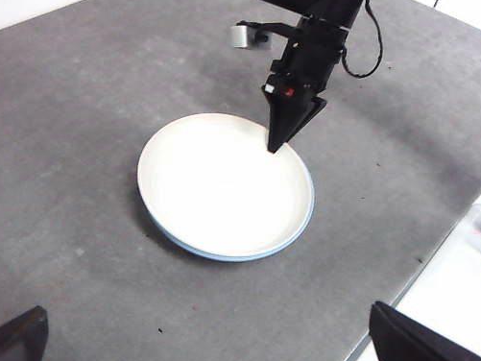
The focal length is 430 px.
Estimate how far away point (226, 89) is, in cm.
71.6
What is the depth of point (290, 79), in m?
0.48
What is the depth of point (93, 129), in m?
0.64
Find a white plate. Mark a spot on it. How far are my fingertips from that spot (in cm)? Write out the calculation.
Where the fingertips would meet: at (214, 316), depth ≈ 12.3 cm
White plate: at (229, 201), depth ≈ 53.6 cm
Ahead = object depth − fingertip depth = 53.6 − 12.3 = 41.3 cm
Right of the fingertips ≈ 2.2 cm
Down from the fingertips ≈ -4.3 cm
Distance = √(ahead² + right² + down²) = √(41.3² + 2.2² + (-4.3)²) = 41.6 cm
